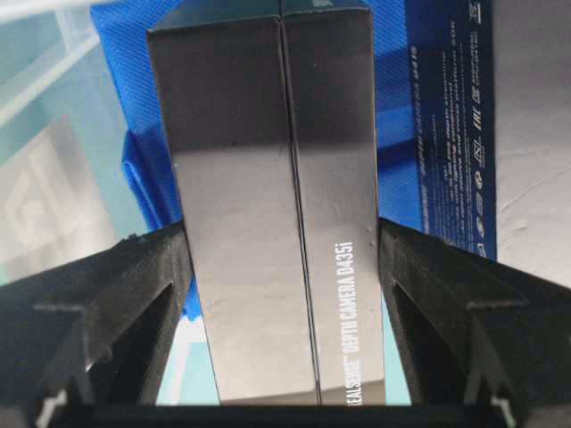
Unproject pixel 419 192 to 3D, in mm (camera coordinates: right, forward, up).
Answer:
(58, 230, 7)

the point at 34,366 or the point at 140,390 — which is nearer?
the point at 34,366

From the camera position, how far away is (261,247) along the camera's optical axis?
14.8cm

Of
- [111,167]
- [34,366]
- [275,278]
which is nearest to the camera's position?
[34,366]

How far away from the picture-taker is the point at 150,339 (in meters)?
0.133

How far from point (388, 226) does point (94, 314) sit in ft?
0.274

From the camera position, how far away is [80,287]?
0.104 m

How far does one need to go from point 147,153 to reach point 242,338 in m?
0.073

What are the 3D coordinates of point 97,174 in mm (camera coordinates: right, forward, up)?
(-54, 173, 11)

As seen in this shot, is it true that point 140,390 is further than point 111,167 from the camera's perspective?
No

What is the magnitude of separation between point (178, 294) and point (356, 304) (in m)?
0.049

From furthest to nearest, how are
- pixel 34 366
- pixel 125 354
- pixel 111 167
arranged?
pixel 111 167 → pixel 125 354 → pixel 34 366

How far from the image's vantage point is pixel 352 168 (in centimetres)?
13.7

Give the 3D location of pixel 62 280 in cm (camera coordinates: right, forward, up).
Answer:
(-4.1, 10.8, -1.3)

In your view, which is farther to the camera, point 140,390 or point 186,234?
point 186,234

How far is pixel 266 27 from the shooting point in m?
0.120

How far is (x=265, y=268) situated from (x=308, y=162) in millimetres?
33

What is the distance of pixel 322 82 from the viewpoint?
126 millimetres

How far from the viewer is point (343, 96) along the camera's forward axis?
0.420ft

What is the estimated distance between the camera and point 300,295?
156 millimetres

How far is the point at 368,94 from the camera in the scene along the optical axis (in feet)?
0.419
